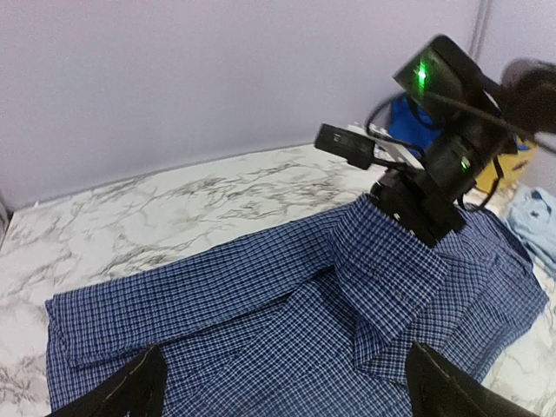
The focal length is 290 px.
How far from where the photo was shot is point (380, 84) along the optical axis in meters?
0.617

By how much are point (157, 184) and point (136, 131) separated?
0.108 metres

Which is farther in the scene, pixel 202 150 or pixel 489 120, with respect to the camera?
pixel 202 150

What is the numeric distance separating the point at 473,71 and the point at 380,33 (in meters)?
0.430

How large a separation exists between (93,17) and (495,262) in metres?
0.722

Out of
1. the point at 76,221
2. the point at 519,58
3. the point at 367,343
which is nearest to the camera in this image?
the point at 367,343

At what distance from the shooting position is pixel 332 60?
53.5 centimetres

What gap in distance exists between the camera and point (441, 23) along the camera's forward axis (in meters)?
0.558

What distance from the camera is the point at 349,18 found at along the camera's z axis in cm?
48.6

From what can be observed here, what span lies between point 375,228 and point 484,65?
76.8cm

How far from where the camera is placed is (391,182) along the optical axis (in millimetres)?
244

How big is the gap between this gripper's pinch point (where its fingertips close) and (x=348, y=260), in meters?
0.183

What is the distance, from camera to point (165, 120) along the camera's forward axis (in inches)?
19.06

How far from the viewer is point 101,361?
24.0cm

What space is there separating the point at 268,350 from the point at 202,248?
6.74 inches

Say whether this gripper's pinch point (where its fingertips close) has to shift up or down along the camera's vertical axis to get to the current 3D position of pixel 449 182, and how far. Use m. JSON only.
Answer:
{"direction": "up", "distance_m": 0.081}

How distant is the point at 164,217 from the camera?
1.385 ft

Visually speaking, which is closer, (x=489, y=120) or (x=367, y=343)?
(x=489, y=120)

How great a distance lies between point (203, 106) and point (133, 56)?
0.528 feet

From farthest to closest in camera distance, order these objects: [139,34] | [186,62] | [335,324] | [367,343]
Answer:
[186,62], [139,34], [335,324], [367,343]

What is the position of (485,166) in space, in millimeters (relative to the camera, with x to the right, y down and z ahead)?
(186, -44, 224)

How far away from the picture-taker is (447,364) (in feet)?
0.234

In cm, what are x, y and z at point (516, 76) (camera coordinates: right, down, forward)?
(20.3, -12.0, 18.0)

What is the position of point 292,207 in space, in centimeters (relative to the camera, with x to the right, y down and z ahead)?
(1.3, -1.1, 45.3)

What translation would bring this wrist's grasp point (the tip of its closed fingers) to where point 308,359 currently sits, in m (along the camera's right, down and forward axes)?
(0.024, 0.089, 0.170)

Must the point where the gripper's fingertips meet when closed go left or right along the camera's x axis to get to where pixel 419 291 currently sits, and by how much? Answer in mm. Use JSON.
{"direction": "right", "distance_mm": 119}

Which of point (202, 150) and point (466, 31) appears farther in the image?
point (466, 31)
